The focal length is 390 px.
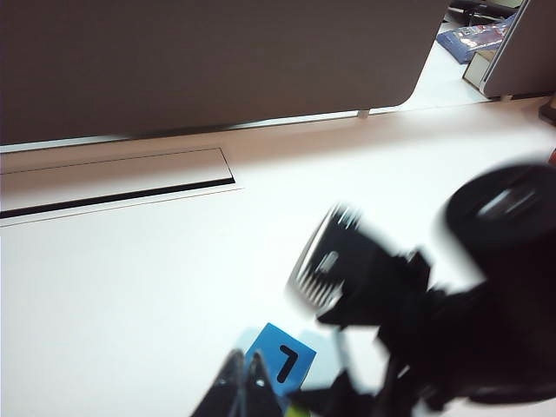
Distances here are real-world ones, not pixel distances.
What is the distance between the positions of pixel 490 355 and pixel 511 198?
85 millimetres

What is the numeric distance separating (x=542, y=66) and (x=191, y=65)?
2.635 ft

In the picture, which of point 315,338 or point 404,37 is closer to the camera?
point 315,338

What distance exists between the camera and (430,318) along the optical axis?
0.811ft

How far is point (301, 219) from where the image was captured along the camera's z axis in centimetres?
59.3

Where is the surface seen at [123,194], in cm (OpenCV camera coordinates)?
(-23.7, -2.3, 58.1)

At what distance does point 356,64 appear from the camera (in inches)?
27.42

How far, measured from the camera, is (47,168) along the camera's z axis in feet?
1.95

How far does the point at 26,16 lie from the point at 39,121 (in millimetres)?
155

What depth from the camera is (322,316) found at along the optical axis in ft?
1.08

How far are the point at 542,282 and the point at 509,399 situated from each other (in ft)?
0.30

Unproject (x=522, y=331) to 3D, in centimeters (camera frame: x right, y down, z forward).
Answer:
(11.1, 5.7, 18.5)

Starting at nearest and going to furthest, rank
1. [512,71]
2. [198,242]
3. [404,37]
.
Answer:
[198,242]
[404,37]
[512,71]

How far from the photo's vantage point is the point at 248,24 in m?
0.57

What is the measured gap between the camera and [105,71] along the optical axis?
21.78 inches

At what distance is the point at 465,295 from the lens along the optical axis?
0.795 ft

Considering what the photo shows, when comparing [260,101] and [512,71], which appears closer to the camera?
[260,101]

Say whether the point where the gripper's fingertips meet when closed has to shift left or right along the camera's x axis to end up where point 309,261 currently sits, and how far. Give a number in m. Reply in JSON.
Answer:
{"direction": "right", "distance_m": 0.024}

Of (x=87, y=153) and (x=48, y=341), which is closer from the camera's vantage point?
(x=48, y=341)

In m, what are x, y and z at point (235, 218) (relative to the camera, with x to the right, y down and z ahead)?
(-0.073, 0.013, 0.576)

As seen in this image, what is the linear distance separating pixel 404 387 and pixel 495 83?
870mm

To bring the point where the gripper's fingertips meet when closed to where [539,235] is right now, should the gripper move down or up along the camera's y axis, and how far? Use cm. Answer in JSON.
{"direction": "up", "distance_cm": 2.7}

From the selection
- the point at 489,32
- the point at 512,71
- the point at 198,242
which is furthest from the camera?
the point at 489,32

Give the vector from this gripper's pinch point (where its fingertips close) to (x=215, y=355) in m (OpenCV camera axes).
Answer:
(-0.066, 0.121, 0.336)

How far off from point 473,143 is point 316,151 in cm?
33.9

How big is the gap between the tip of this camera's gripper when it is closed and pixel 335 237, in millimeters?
153

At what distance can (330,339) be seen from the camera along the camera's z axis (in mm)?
462
